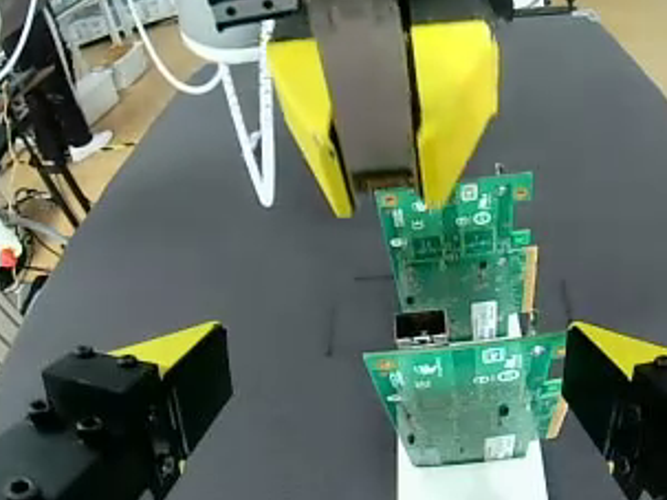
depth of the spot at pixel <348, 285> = 353mm
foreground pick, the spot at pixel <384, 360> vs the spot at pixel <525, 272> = The spot at pixel <384, 360>
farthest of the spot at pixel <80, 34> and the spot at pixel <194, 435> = The spot at pixel <80, 34>
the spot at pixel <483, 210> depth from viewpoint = 184mm
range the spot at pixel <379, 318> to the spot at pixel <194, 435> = 237mm
